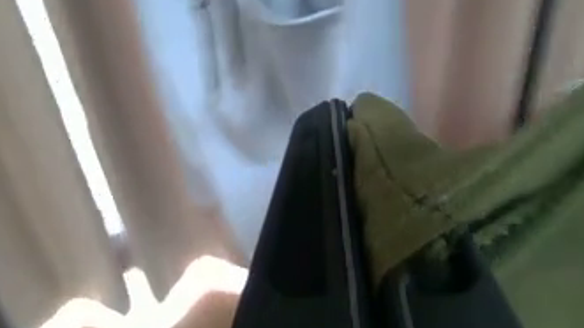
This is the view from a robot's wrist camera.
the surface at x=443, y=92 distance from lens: 39.1 inches
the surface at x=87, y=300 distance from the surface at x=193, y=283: 7.9 inches
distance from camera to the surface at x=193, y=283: 46.3 inches
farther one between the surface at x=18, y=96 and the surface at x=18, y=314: the surface at x=18, y=314
